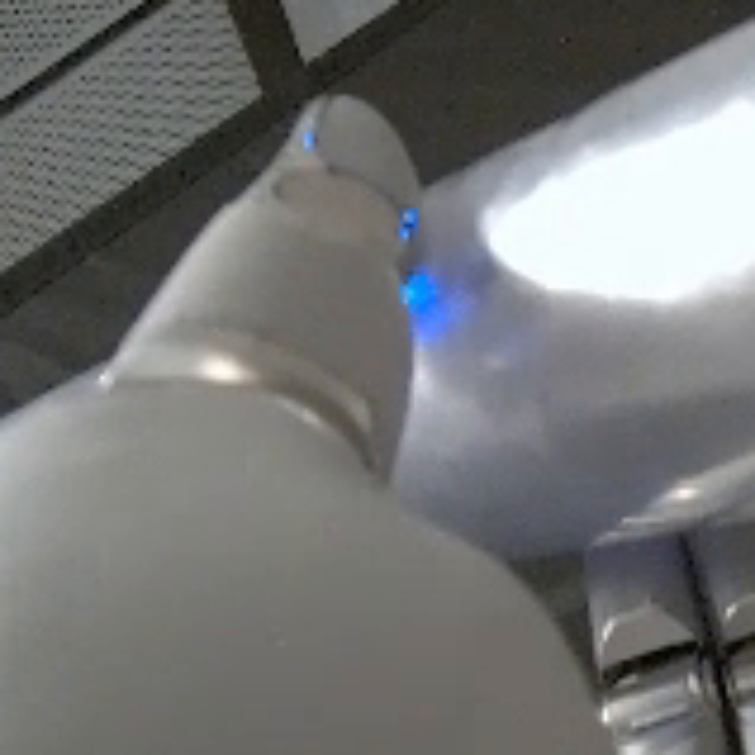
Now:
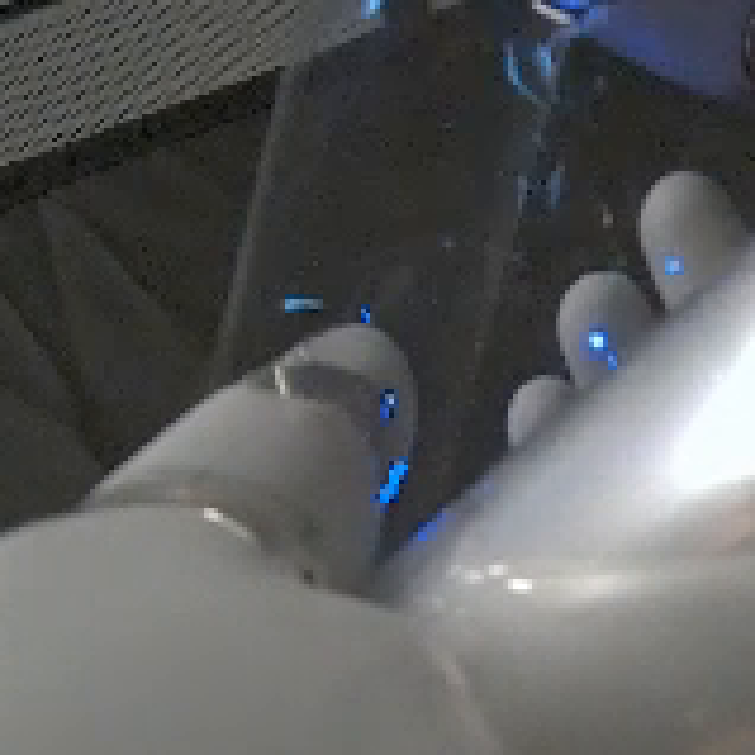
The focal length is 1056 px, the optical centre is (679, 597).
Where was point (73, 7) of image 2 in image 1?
out of view
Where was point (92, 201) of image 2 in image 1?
[35, 324]
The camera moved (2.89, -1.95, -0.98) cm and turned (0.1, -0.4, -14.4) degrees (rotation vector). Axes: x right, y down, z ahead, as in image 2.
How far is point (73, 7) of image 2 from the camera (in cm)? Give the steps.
Same point in image 1: out of view, so can't triangulate
Depth: about 128.1 cm
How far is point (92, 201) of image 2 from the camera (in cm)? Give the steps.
Same point in image 1: (35, 324)
Lens distortion: small, but non-square pixels can throw off triangulation
Depth: about 69.3 cm
